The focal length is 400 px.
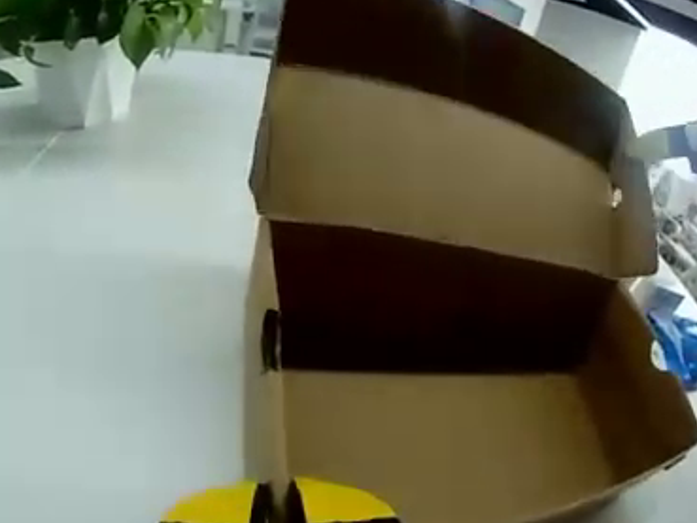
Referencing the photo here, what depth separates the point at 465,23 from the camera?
224 mm

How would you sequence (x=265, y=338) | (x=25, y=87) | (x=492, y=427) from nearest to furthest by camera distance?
(x=265, y=338) → (x=492, y=427) → (x=25, y=87)

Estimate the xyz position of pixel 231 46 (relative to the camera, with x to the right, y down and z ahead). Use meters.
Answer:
(-0.875, -1.798, 2.839)

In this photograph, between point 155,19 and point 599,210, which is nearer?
point 599,210

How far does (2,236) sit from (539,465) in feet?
1.466

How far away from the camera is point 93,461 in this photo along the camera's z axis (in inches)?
5.99

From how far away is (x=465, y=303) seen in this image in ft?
0.788

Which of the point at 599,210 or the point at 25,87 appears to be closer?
the point at 599,210

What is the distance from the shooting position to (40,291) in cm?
21.8

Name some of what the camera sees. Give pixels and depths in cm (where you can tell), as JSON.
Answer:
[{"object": "white table", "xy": [2, 346], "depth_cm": 17.6}, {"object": "lid", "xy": [437, 157], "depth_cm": 24.8}, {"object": "brown cardboard shoe box", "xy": [456, 440], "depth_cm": 21.6}, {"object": "blue soft package", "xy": [684, 342]}]

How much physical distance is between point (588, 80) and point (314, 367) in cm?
30.8

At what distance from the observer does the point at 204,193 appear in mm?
363

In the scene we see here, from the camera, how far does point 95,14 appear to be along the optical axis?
1.022 ft

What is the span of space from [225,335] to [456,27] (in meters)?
0.254

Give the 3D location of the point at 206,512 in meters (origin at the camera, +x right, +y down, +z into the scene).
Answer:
(-0.033, 0.061, 0.078)

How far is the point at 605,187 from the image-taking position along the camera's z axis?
0.310m

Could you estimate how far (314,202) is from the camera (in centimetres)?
21.9

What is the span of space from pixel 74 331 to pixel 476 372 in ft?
0.891
